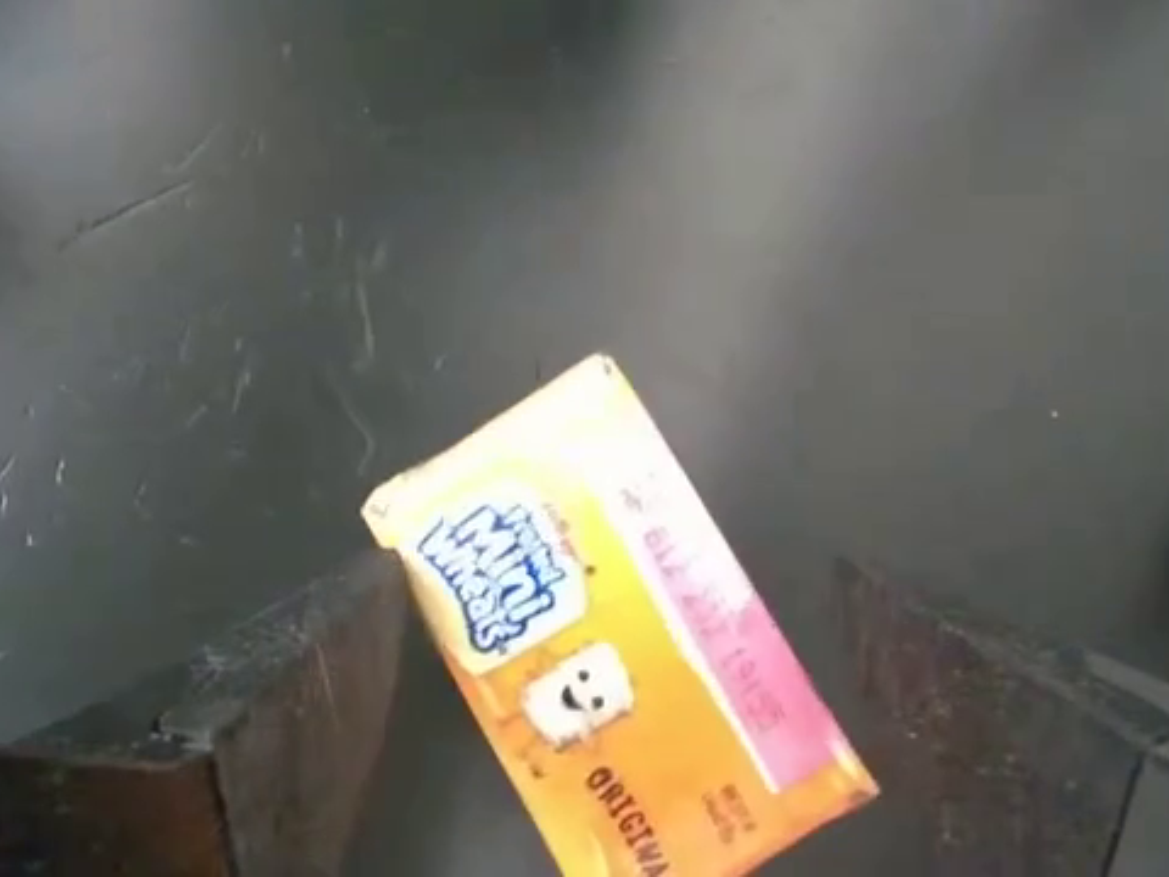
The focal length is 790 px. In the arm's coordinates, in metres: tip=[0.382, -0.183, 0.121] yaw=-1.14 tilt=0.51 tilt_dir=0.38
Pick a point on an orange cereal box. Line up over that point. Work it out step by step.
Orange cereal box: at (668, 741)
Going straight down, the gripper lands at: (620, 583)
Error right in the picture ≈ 0.007 m
Error up in the picture ≈ -0.022 m
Picture right, in the arm's axes = (cos(yaw), sin(yaw)) = (cos(-1.14), sin(-1.14)) = (0.418, -0.909)
Picture up, in the arm's axes = (-sin(yaw), cos(yaw)) = (0.909, 0.418)
Move = error right · picture right + error up · picture up = 0.007 · (0.418, -0.909) + (-0.022) · (0.909, 0.418) = (-0.017, -0.016) m
Target = tip + move = (0.382, -0.183) + (-0.017, -0.016) = (0.365, -0.199) m
Distance to move = √((-0.017)² + (-0.016)²) = 0.023 m
Lined up to begin with (within 0.02 m)? 0.023 ≥ 0.02, so no
